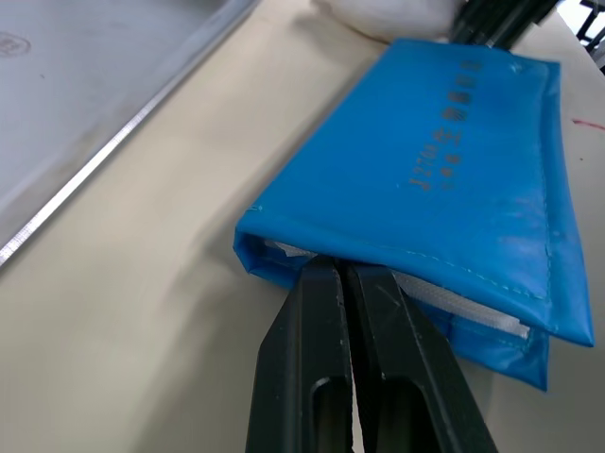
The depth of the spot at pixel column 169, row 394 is 89 mm.
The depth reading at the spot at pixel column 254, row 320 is 103 mm.
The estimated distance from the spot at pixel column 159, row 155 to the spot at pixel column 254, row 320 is 78 mm.
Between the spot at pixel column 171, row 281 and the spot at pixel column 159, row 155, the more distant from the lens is the spot at pixel column 159, row 155.
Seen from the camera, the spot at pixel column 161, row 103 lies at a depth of 162 mm.
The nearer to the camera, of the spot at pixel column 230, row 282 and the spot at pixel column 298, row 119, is the spot at pixel column 230, row 282.
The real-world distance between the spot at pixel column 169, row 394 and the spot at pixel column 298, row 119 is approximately 123 mm.
